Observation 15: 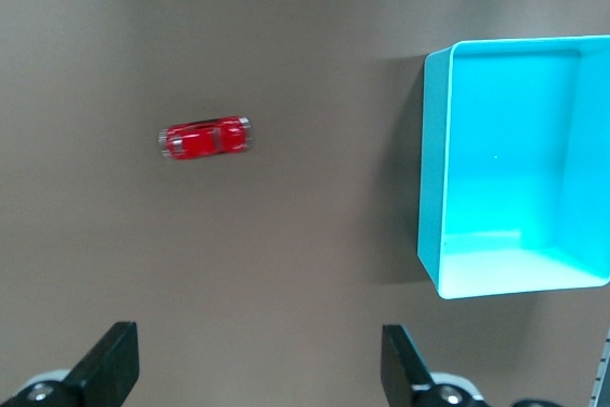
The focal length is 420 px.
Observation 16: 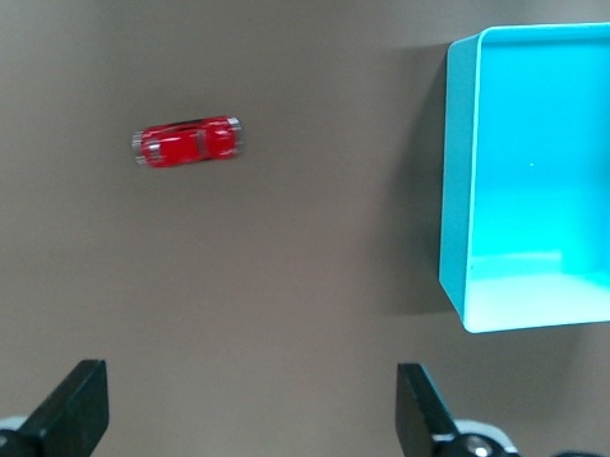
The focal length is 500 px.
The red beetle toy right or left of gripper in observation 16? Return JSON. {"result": "left"}
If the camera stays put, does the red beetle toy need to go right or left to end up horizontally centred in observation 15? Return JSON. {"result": "right"}
